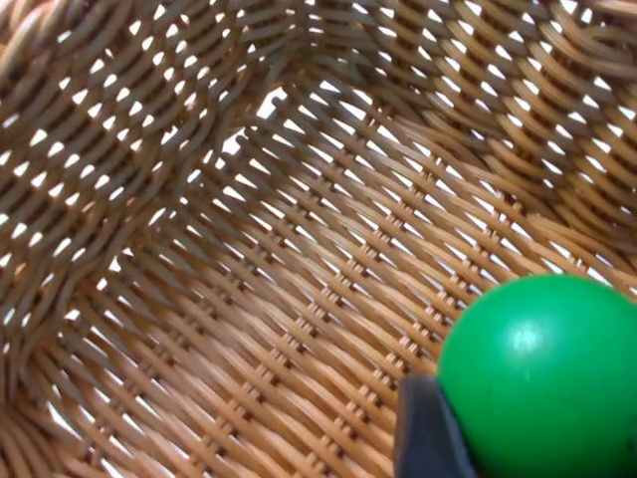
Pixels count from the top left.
Find the distance between pixel (434, 395) and the camera. Answer in centimetres. A rough figure will do. 11
how far between pixel (434, 395) and pixel (411, 460)
Answer in centimetres. A rough figure will do. 2
Depth to pixel (409, 422), please. Answer in centimetres. A rough figure will do. 10
How far back from the lens is pixel (411, 460) (centimetres)? A rough figure will do. 9
